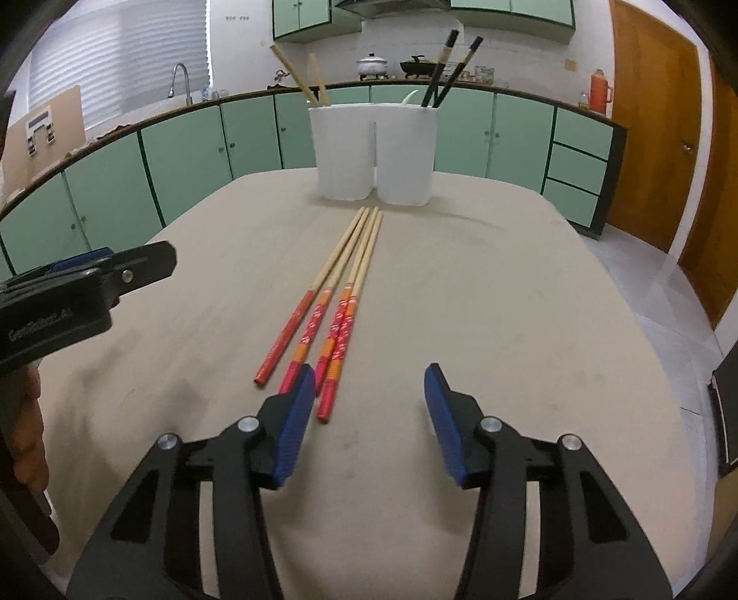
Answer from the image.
How far away does pixel (318, 141) sit from the point where this was shot?
[A] 0.29 meters [B] 1.34 meters [C] 0.62 meters [D] 2.88 meters
A
How much distance separates the camera from pixel (510, 126)?
[A] 2.16 meters [B] 1.25 meters
B
Is pixel (255, 283) less than 0.4 meters from the camera?
[A] Yes [B] No
A
Is pixel (237, 265) more remote from the camera than pixel (223, 202)?
[A] No [B] Yes
A
